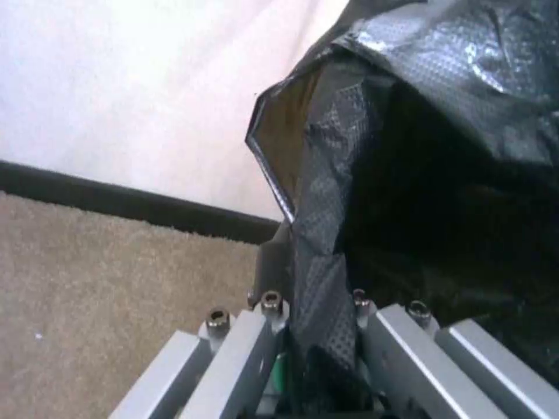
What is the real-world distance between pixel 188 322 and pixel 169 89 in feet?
0.871

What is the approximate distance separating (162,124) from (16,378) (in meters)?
0.306

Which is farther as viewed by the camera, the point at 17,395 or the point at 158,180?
the point at 158,180

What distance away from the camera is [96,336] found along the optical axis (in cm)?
40.1

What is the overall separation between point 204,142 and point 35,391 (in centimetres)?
32.4

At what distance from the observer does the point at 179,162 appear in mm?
460

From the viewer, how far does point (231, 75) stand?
378mm

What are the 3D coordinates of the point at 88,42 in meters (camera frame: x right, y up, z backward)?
(-0.232, 0.156, -0.342)

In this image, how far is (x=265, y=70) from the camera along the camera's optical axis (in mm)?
374

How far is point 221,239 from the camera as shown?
1.797 ft

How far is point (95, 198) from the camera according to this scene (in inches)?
19.20

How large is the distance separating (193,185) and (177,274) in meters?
0.118

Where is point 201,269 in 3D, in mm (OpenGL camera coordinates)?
(-136, -76, -504)

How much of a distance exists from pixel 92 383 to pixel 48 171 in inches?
10.78

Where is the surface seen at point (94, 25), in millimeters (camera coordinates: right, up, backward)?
(-219, 167, -332)

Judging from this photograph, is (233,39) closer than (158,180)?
Yes

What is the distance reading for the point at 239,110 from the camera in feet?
1.341

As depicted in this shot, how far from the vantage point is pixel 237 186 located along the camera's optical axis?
49.5cm

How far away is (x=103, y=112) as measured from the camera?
39.9cm

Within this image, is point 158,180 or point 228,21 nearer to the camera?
point 228,21

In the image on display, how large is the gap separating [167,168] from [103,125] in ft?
0.332
